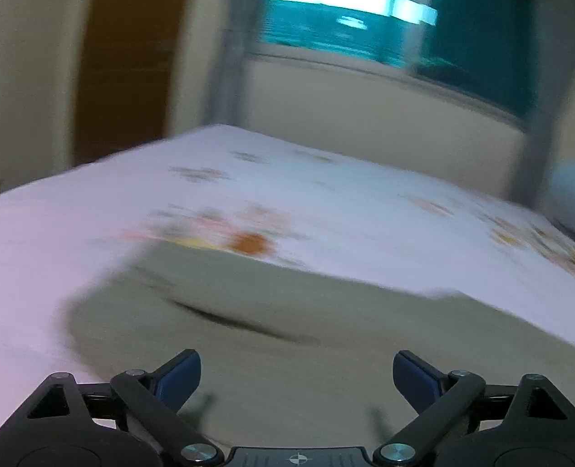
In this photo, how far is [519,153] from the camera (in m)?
1.547

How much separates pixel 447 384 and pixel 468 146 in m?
1.837

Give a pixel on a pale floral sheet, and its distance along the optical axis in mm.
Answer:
(27, 241), 304 mm

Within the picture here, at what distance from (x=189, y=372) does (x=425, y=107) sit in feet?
5.907

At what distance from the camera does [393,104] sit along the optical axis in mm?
1611

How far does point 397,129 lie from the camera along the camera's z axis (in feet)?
5.369

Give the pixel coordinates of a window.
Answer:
(390, 19)

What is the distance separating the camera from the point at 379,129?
1.651 m

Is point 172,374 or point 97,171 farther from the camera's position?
point 97,171

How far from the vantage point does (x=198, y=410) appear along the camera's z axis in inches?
6.56

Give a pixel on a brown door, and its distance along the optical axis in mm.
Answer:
[131,51], 1677 mm

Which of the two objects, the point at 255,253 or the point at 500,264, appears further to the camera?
the point at 500,264

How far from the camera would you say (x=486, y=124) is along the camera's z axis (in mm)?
1553

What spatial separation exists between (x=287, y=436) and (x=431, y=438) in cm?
12.1

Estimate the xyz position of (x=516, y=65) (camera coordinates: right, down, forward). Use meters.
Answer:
(1.271, -1.013, 1.445)

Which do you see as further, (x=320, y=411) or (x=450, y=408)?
(x=320, y=411)

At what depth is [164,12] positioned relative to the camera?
157.6 centimetres

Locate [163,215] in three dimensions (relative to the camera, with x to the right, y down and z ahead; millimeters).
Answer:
(-170, -28, 446)

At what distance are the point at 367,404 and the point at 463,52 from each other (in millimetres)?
1964

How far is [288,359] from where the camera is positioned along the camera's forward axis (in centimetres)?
21.7
